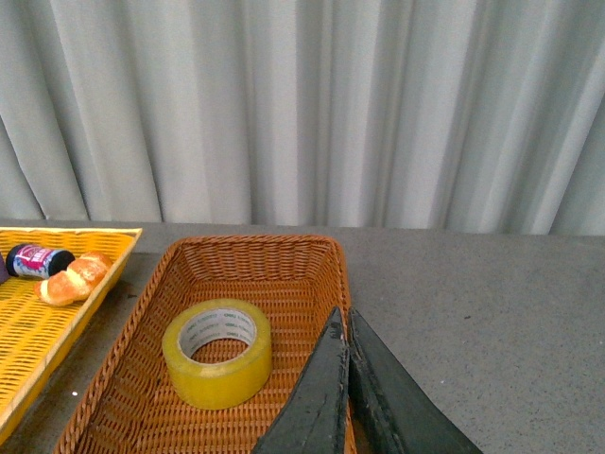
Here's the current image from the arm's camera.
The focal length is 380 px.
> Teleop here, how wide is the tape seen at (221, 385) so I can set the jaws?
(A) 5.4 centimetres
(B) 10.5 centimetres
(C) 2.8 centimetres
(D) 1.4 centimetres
B
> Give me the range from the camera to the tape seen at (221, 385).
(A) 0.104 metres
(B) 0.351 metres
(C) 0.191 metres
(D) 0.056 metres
B
